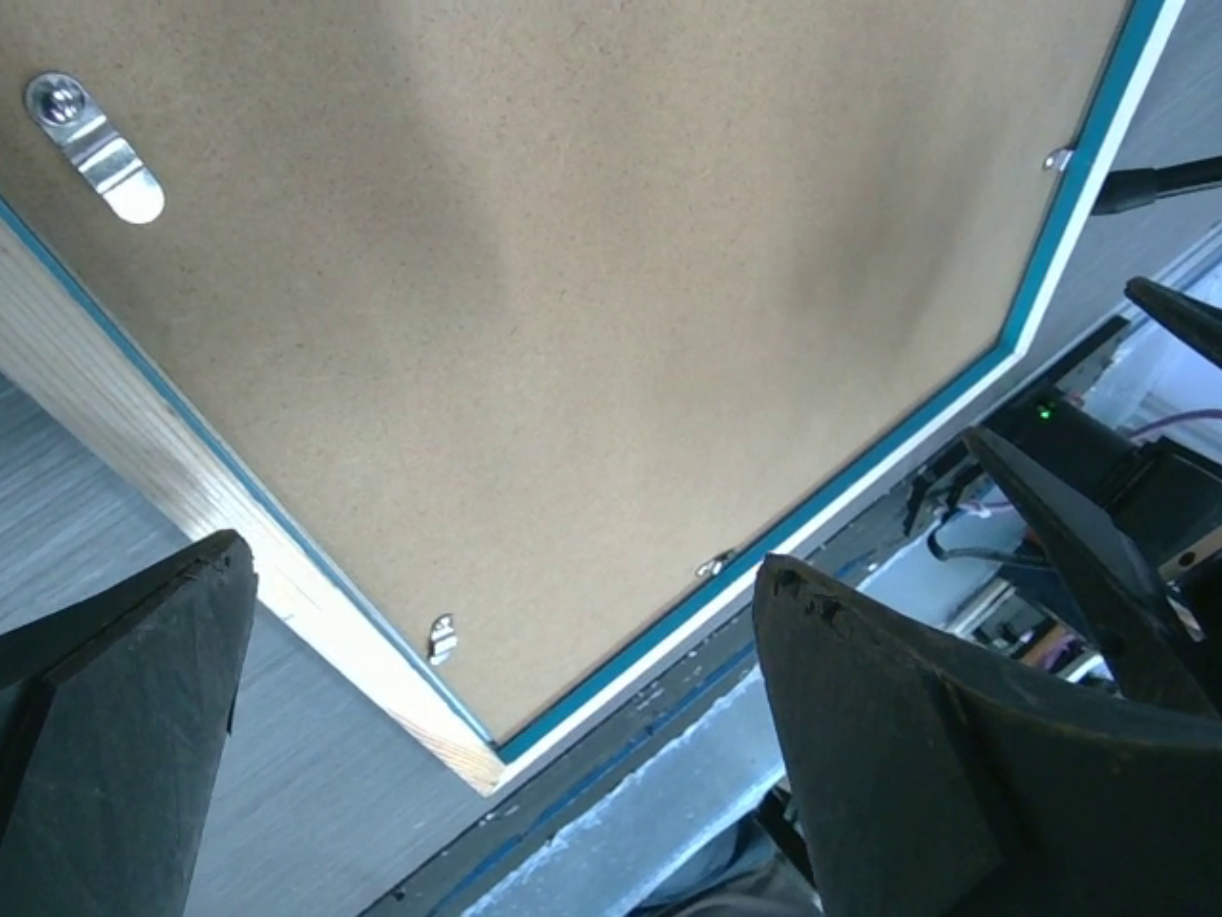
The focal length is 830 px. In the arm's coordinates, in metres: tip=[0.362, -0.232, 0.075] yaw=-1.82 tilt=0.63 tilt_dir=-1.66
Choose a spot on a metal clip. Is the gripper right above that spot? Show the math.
Metal clip: pixel (65, 109)
Where the gripper would land: (368, 408)
Error right in the image ≈ -0.037 m
Error up in the image ≈ 0.072 m
Image right, in the arm's axes = (cos(yaw), sin(yaw)) = (cos(-1.82), sin(-1.82)) = (-0.247, -0.969)
Image up, in the arm's axes = (-sin(yaw), cos(yaw)) = (0.969, -0.247)
Move = error right × image right + error up × image up = -0.037 × (-0.247, -0.969) + 0.072 × (0.969, -0.247) = (0.079, 0.018) m
Goal = tip + move = (0.362, -0.232) + (0.079, 0.018) = (0.441, -0.214) m
Length of the move = √(0.079² + 0.018²) = 0.081 m
Lined up (within 0.02 m)? 0.081 ≥ 0.02, so no
